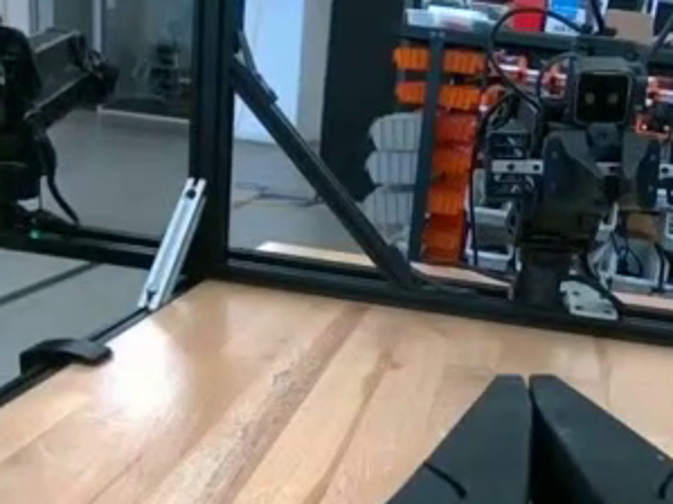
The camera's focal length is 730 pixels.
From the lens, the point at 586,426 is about 8.1 centimeters away.
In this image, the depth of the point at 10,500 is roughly 40.8 centimeters.
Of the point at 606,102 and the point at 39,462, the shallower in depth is the point at 39,462.
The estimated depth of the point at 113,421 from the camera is 49.6 centimeters.
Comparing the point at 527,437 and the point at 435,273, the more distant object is the point at 435,273.
